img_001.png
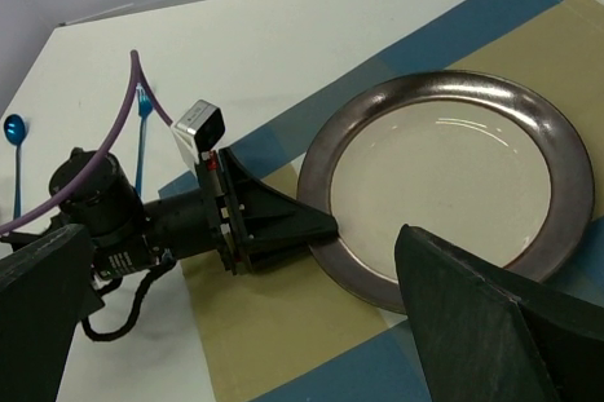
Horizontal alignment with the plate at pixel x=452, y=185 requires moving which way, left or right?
right
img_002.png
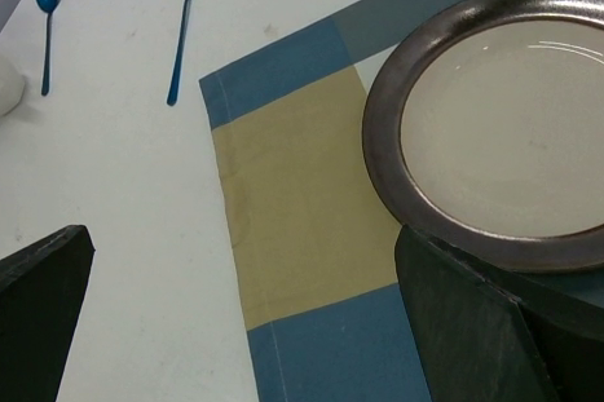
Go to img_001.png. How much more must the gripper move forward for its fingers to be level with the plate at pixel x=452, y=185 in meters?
approximately 0.184 m
